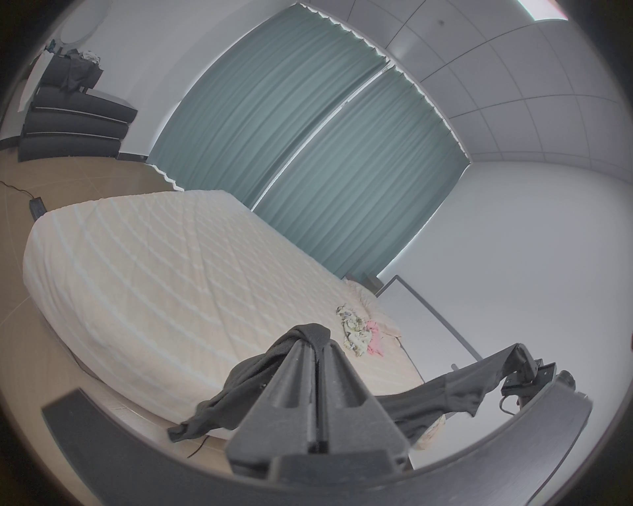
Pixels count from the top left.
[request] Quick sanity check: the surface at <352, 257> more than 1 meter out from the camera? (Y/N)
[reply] Y.
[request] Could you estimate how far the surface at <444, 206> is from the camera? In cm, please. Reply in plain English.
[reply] The camera is separated from the surface at <444, 206> by 193.0 centimeters.
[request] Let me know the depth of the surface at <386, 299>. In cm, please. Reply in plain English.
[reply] The depth of the surface at <386, 299> is 181.8 centimeters.
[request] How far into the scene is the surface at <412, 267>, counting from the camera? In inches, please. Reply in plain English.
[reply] The depth of the surface at <412, 267> is 72.3 inches.
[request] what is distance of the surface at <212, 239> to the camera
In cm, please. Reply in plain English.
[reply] The camera sees the surface at <212, 239> at a depth of 69.6 centimeters.
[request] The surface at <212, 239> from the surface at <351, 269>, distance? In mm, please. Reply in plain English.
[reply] distance from the surface at <212, 239> to the surface at <351, 269> is roughly 1809 millimeters
